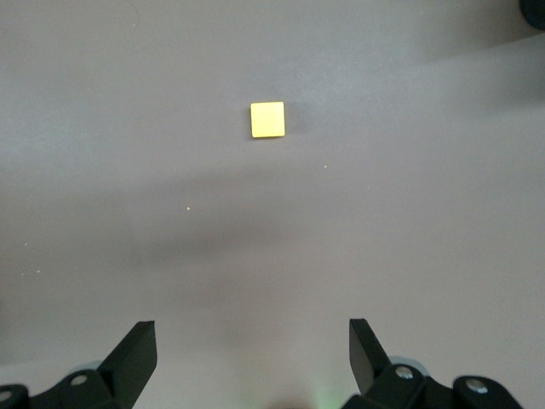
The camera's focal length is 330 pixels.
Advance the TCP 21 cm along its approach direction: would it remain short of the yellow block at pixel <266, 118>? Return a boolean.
True
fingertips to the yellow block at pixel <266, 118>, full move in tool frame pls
Right by 0.3 cm; up by 15.0 cm; forward by 34.7 cm
